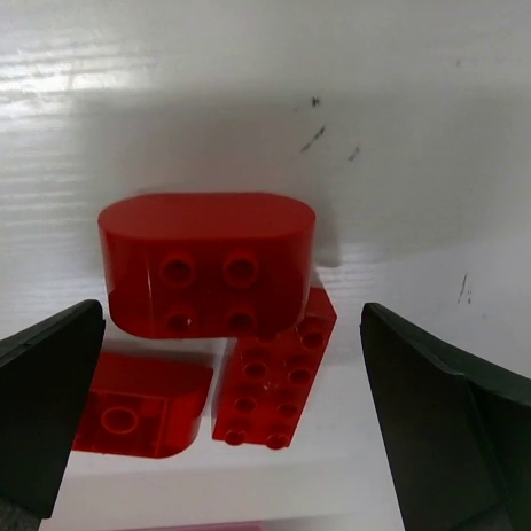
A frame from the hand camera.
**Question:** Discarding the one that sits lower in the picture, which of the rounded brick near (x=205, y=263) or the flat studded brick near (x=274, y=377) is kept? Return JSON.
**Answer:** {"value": "the rounded brick"}

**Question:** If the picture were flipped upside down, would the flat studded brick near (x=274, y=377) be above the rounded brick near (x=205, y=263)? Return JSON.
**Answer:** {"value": "yes"}

